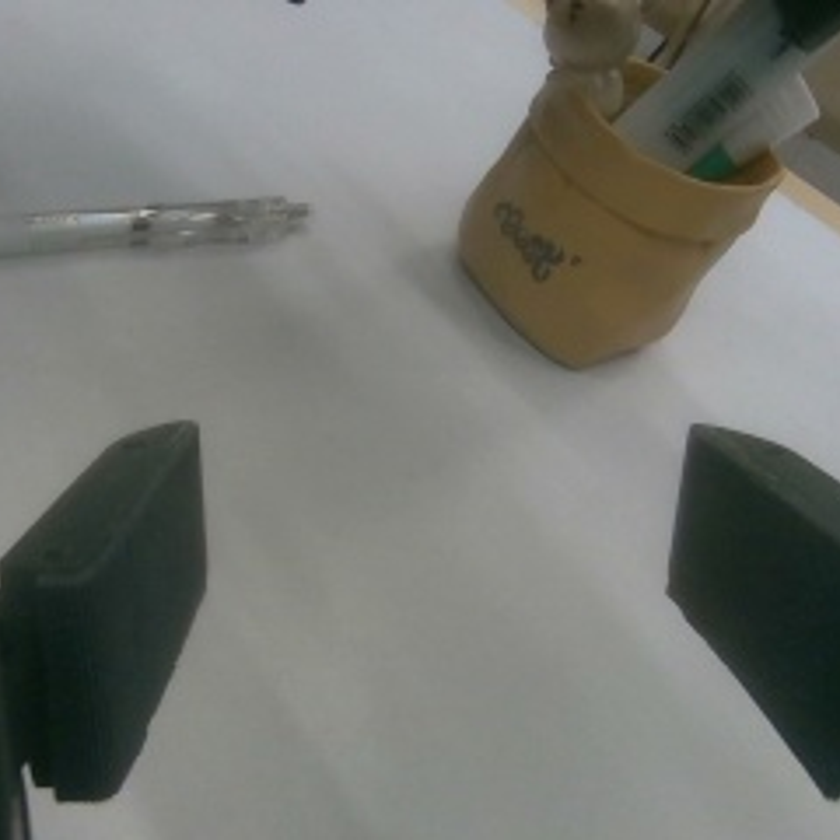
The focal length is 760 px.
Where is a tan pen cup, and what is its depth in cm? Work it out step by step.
Pixel: (596, 232)
Edges: (505, 152), (697, 280)
Span in the image = √((697 - 505)² + (280 - 152)²) = 231 px
Real span ≈ 7.4 cm
Distance = focal length · real span / span in the image = 760 · 7.4 / 231 = 24.3 cm
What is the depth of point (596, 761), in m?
0.17
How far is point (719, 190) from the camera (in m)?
0.21
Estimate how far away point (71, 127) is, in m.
0.28
